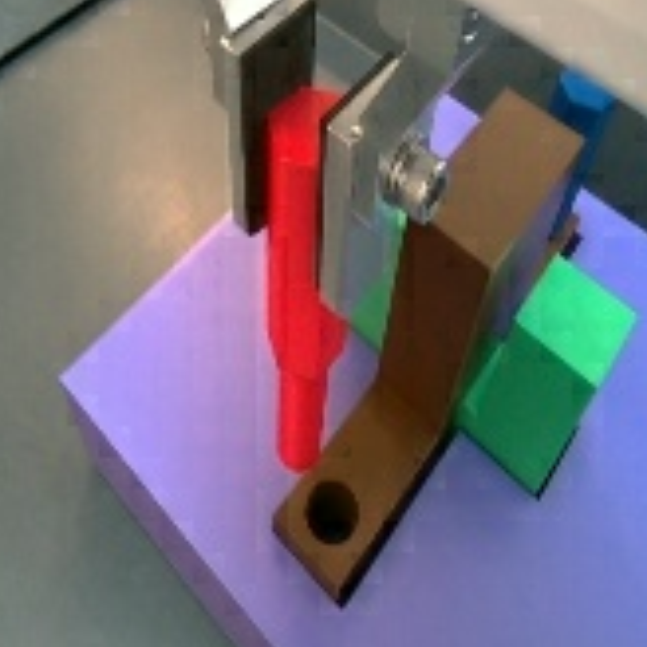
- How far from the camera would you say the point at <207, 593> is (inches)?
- 9.3 in
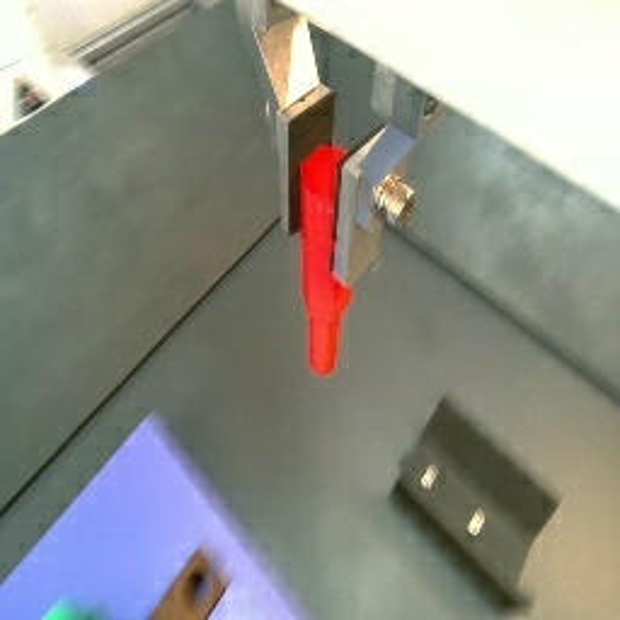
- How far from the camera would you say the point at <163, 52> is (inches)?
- 16.4 in
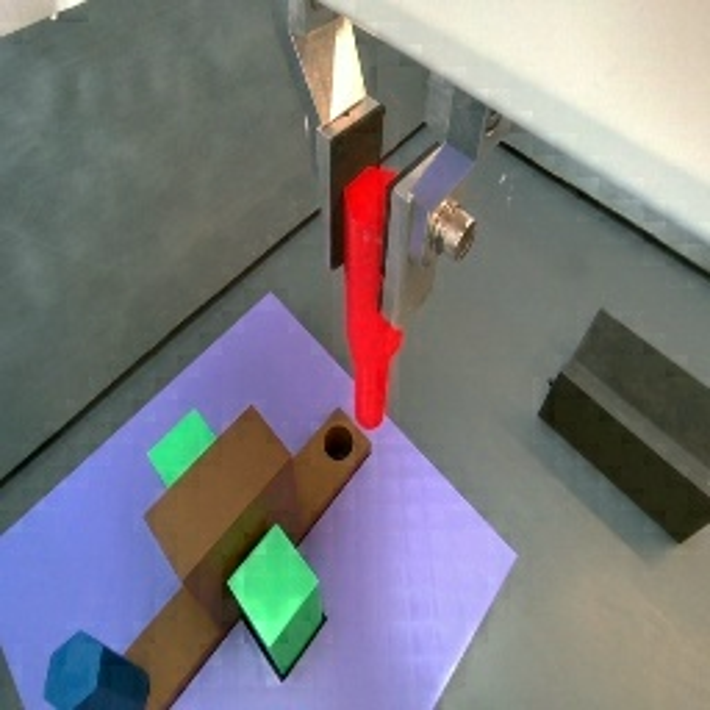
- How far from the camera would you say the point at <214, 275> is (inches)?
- 16.2 in
